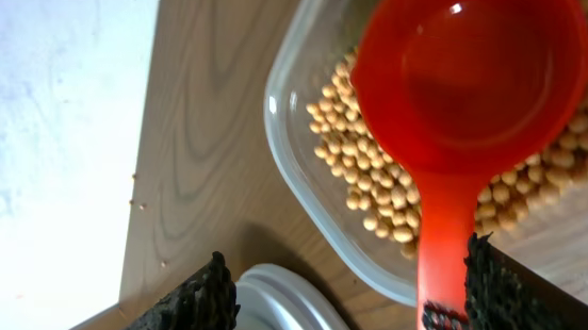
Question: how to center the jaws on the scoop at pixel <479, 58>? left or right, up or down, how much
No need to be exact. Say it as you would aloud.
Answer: Right five centimetres, up five centimetres.

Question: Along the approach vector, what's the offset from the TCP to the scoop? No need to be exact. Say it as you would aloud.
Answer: Four centimetres.

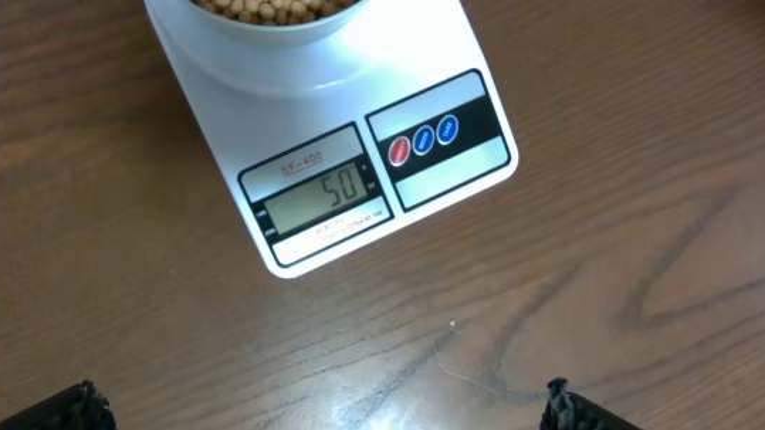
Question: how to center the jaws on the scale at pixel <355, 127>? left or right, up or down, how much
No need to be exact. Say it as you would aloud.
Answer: Right one centimetre, up three centimetres.

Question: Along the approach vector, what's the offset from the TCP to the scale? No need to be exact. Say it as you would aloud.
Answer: Seventeen centimetres.

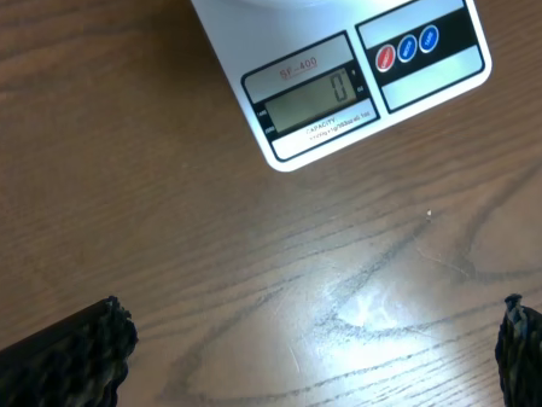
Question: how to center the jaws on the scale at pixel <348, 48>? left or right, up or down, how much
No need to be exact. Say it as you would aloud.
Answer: Right two centimetres, up five centimetres.

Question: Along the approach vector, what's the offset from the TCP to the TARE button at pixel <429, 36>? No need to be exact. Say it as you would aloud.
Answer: Eighteen centimetres.

